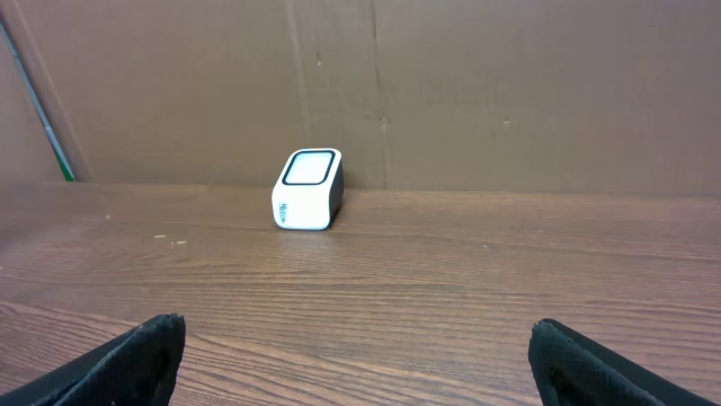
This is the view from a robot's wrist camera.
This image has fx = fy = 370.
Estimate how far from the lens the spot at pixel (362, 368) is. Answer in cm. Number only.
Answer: 31.3
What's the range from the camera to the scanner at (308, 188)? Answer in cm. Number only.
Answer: 53.1
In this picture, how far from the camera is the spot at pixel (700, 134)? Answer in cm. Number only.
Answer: 48.0
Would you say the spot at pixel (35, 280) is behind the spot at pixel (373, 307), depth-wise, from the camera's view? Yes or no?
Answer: Yes.
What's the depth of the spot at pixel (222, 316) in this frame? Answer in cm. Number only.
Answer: 39.0
